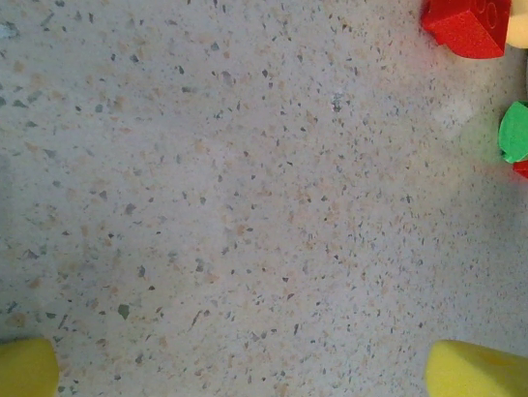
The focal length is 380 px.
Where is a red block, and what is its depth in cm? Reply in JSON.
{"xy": [467, 19], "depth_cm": 17.8}
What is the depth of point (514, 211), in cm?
29.6
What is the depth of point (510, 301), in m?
0.302
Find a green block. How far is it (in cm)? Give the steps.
Pixel: (520, 133)
Edge pixels: (521, 102), (521, 160)
Apparent size = 160 - 102 = 58 px
Physical size: about 3.9 cm
Depth = focal length * physical size / apparent size = 380 * 3.9 / 58 = 25.6 cm
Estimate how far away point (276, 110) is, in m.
0.136
